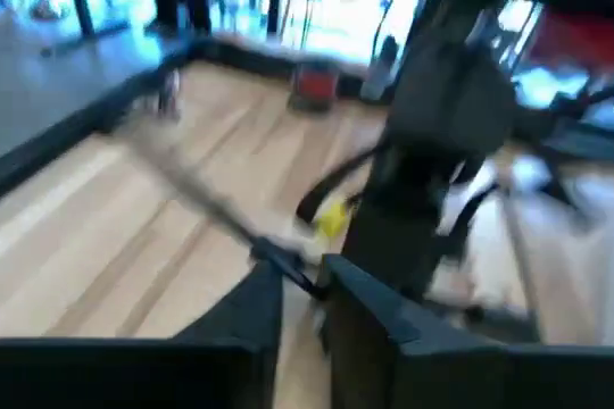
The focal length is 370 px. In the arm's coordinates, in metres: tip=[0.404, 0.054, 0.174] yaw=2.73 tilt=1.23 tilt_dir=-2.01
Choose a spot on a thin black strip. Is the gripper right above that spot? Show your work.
Thin black strip: at (189, 193)
Going straight down, the gripper lands: below the image
Offset right in the image ≈ -0.083 m
Offset up in the image ≈ 0.225 m
Image right, in the arm's axes = (cos(yaw), sin(yaw)) = (cos(2.73), sin(2.73)) = (-0.916, 0.400)
Image up, in the arm's axes = (-sin(yaw), cos(yaw)) = (-0.400, -0.916)
Move = offset right × image right + offset up × image up = -0.083 × (-0.916, 0.400) + 0.225 × (-0.400, -0.916) = (-0.014, -0.239) m
Goal = tip + move = (0.404, 0.054) + (-0.014, -0.239) = (0.390, -0.185) m
Length of the move = √((-0.014)² + (-0.239)²) = 0.239 m
Lined up (within 0.02 m)? 0.239 ≥ 0.02, so no
